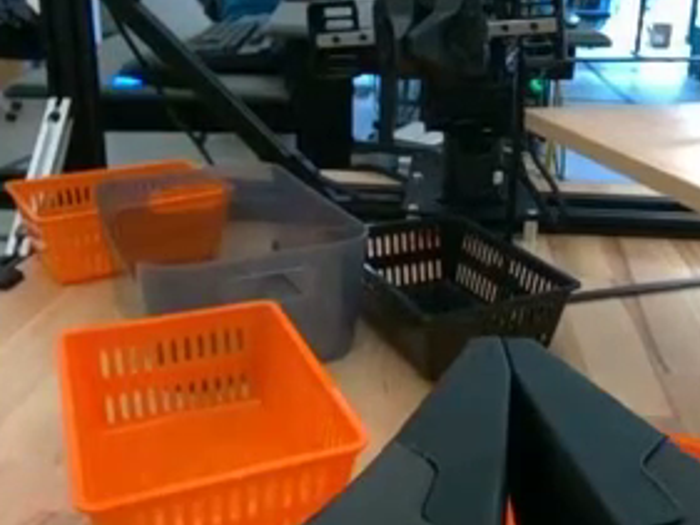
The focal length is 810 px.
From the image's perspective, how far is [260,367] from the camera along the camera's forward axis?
1.483 feet

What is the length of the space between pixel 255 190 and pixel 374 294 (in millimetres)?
175

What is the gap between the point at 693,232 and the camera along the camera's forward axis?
719 mm

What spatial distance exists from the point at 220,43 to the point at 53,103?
1.635 ft

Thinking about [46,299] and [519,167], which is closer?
[46,299]

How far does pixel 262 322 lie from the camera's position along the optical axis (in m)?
0.446

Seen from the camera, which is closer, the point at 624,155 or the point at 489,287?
the point at 624,155

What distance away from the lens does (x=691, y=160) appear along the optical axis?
1.369 feet

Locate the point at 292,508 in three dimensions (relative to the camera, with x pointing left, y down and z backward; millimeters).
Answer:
(21, 97, -325)

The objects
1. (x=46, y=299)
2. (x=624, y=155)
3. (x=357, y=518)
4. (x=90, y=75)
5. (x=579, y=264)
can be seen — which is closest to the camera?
(x=357, y=518)

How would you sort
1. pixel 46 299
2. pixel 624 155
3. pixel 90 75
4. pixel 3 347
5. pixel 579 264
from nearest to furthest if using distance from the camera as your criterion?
pixel 624 155, pixel 3 347, pixel 46 299, pixel 579 264, pixel 90 75

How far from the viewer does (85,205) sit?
0.662 metres

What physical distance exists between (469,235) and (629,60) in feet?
11.776

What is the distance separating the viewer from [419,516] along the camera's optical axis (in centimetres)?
6.1

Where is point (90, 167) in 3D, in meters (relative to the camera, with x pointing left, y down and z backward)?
(0.239, -0.089, -0.783)

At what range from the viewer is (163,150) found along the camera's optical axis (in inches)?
37.50

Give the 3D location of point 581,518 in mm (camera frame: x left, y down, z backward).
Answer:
(-20, 22, -69)

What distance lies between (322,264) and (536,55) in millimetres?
223

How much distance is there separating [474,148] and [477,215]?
62 millimetres

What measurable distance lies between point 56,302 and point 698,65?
149.51 inches

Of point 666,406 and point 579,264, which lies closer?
point 666,406

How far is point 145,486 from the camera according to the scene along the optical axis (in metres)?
0.398

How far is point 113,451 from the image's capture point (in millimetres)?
422
